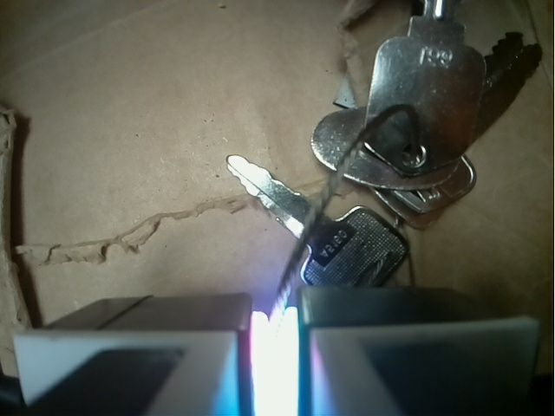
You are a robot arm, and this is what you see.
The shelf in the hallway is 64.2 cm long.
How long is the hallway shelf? 64.2 cm
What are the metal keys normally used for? They are used to open or operate locks.
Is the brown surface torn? Yes, it is.
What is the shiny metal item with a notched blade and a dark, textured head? A key.
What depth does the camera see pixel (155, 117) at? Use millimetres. 78 millimeters
